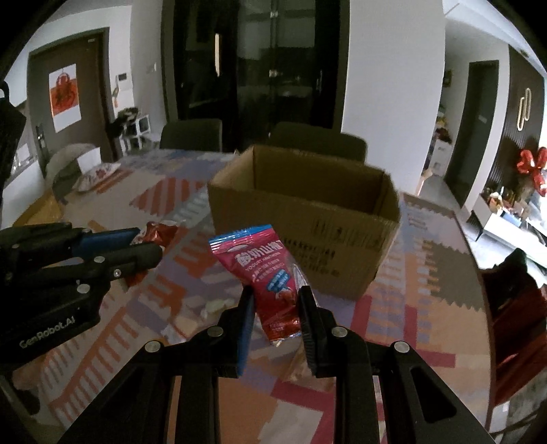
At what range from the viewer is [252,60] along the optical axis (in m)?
1.14

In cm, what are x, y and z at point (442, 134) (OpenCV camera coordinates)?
(263.4, -159.7, 228.4)

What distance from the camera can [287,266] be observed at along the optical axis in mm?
118

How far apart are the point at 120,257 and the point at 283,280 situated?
93 mm

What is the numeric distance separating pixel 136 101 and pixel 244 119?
132.8 cm

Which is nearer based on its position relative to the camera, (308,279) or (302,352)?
(302,352)

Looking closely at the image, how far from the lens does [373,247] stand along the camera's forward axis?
21.6 centimetres

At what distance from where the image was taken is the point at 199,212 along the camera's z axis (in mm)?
453

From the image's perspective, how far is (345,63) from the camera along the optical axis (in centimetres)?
88.3

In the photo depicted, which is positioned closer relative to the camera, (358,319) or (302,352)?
(302,352)

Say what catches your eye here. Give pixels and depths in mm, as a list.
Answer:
- red-and-blue yogurt hawthorn pouch (263, 273): 110 mm

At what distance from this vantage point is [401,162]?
3.763ft

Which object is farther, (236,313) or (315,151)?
(315,151)

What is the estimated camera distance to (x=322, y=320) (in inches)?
3.36

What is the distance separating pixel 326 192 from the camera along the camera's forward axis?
0.35m

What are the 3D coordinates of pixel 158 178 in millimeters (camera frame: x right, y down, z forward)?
(-386, -185, 597)

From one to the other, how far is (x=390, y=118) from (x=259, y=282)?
1357 millimetres

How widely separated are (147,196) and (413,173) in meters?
1.47
